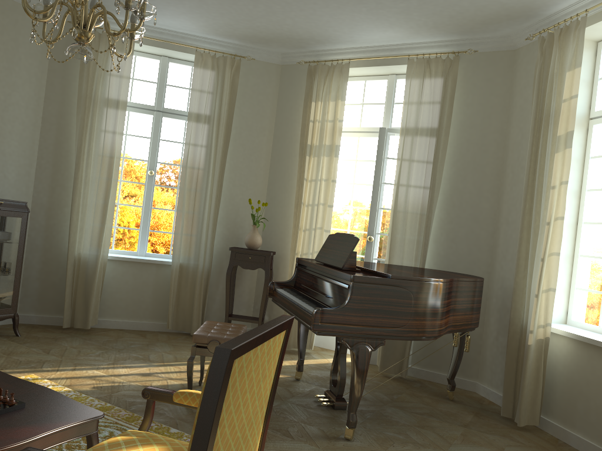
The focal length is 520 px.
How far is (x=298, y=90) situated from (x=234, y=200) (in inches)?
62.8

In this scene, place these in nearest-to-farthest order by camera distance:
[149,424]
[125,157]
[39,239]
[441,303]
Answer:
[149,424], [441,303], [39,239], [125,157]

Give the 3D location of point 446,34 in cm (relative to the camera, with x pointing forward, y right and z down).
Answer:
(537, 150, -197)

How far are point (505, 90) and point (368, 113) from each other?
1.65 m

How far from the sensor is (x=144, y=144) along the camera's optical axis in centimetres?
654

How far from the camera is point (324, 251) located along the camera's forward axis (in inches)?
178

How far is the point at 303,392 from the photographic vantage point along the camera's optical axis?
4.59 m

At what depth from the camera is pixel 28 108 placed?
5.79m

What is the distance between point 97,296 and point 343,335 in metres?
3.53

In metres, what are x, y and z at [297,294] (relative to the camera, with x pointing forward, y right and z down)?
(4.57, -0.03, 0.61)

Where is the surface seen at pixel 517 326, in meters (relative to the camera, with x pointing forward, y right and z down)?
(4.51, 1.88, 0.87)

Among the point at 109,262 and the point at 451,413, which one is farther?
the point at 109,262

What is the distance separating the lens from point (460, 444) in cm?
381

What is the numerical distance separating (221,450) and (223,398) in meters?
0.23

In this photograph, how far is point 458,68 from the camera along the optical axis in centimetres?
556

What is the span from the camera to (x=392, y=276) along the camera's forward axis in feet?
11.9

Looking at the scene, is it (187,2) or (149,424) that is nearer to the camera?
(149,424)

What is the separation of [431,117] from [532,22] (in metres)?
1.27

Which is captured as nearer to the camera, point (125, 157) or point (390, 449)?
point (390, 449)

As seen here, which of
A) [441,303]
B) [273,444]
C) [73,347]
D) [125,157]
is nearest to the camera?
[273,444]

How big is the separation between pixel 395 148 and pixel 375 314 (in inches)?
111

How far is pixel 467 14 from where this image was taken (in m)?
4.86

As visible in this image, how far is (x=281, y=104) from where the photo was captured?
21.7 feet
